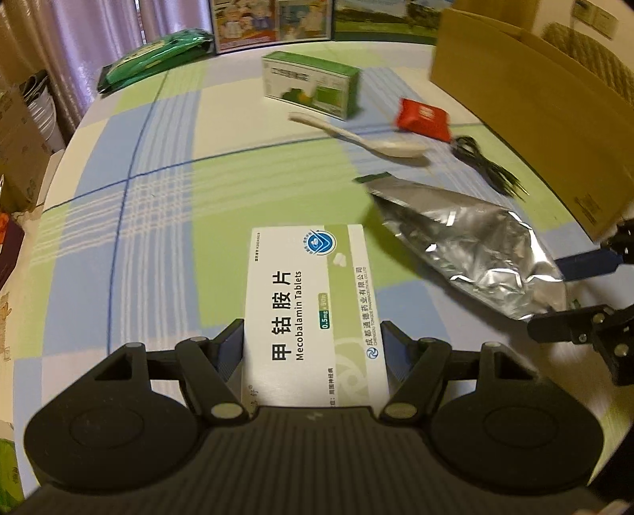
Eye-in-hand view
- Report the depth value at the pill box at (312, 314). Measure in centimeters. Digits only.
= 14.3
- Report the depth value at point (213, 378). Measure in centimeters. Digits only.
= 7.4
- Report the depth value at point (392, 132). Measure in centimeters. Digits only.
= 29.5
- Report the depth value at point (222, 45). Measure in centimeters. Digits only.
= 41.0
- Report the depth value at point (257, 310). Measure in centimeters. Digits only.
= 14.3
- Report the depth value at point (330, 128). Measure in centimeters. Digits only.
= 28.5
